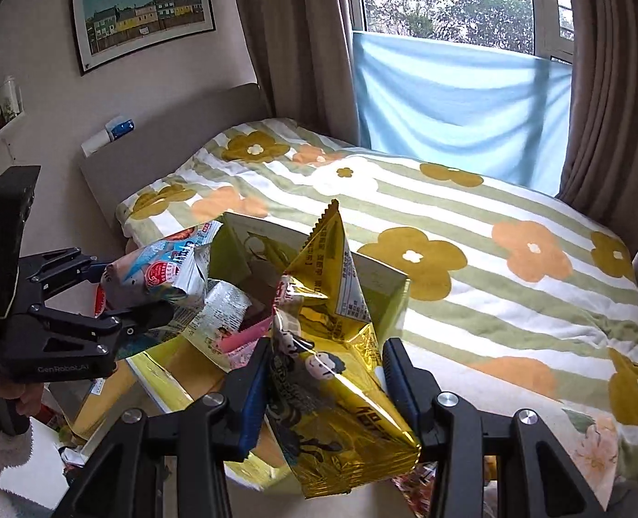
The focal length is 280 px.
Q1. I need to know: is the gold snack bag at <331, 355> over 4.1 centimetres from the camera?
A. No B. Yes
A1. B

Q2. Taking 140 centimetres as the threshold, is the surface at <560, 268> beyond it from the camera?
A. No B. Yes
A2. A

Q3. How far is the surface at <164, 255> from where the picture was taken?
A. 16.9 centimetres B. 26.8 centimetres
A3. A

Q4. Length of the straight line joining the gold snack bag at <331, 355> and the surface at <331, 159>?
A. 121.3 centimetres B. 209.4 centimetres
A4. A

